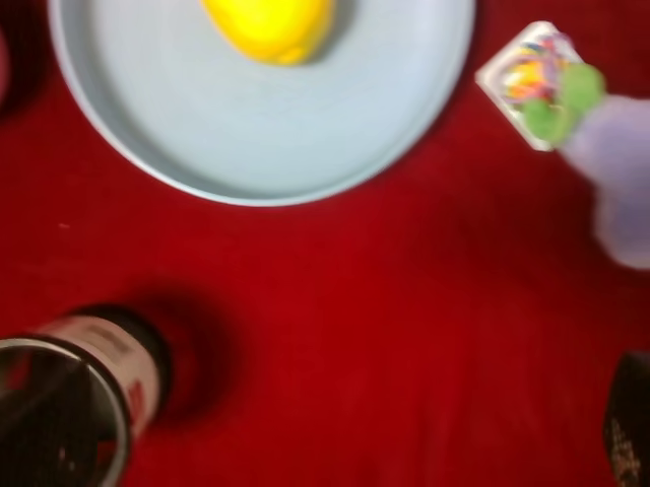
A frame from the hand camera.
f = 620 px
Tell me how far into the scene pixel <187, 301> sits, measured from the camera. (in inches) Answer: 14.7 inches
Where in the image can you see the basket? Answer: I can't see the basket here.
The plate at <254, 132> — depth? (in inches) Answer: 14.1 inches
